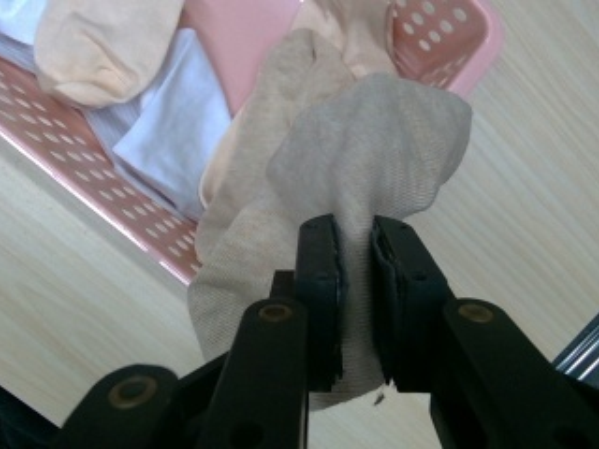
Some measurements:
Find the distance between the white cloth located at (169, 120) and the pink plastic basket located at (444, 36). 6.8 inches
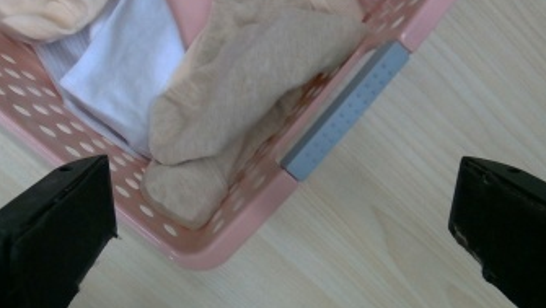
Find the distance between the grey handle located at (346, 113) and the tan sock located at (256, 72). 2.2 inches
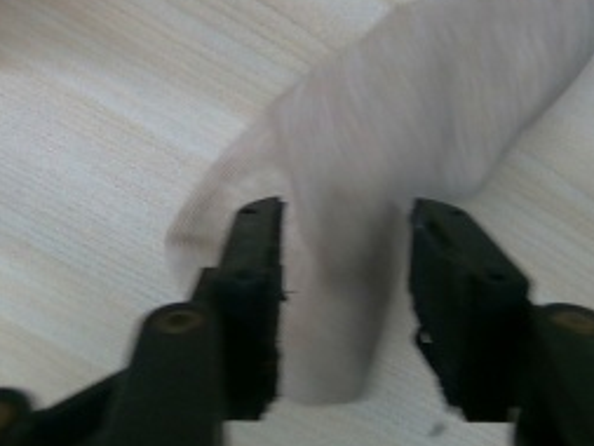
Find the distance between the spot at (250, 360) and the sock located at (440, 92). 3.1 inches
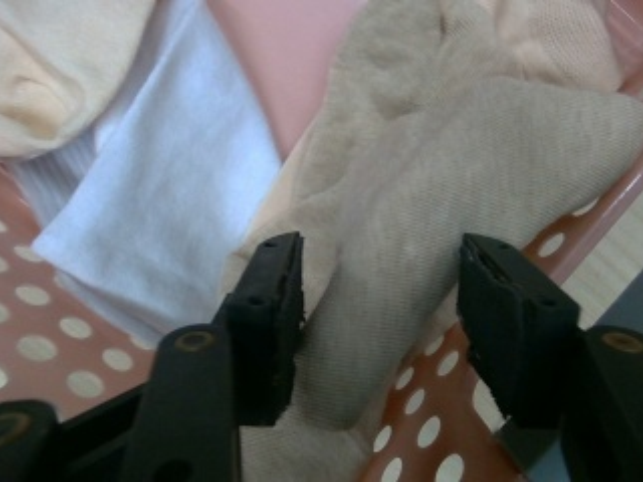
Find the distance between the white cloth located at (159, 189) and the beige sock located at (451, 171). 3.3 inches
